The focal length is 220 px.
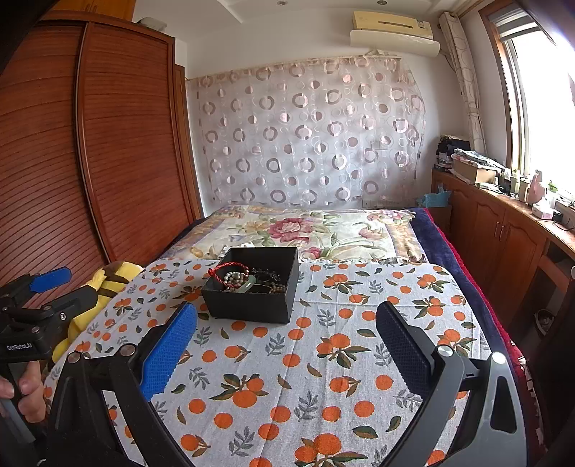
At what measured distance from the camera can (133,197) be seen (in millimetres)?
907

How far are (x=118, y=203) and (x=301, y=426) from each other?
1.094 meters

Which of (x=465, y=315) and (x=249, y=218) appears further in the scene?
(x=249, y=218)

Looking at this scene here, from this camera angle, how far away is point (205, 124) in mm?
1993

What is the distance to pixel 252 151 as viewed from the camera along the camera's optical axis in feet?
6.781

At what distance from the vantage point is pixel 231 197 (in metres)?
2.326

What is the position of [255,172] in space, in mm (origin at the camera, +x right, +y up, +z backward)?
(-311, 714, -2161)

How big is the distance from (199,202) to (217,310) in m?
2.283

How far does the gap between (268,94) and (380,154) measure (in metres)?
1.208

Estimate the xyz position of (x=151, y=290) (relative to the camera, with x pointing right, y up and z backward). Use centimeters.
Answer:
(-28.2, -10.0, -39.2)

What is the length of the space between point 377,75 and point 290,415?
7.592 ft

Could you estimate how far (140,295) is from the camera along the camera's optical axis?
0.376 metres

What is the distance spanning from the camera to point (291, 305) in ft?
1.034

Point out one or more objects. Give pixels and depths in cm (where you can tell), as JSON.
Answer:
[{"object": "yellow plush toy", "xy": [104, 283], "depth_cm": 51.6}, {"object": "red cord bracelet", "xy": [223, 269]}, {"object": "black open box", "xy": [248, 305], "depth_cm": 29.2}, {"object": "orange-print tablecloth", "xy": [287, 377], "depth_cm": 22.2}, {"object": "pale green bangle", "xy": [248, 285]}, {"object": "floral blanket", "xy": [316, 230], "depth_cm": 121.0}]

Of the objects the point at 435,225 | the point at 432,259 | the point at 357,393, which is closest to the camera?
the point at 357,393

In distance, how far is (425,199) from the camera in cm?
151.4

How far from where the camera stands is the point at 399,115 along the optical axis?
5.273ft

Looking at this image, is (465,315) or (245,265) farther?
(245,265)
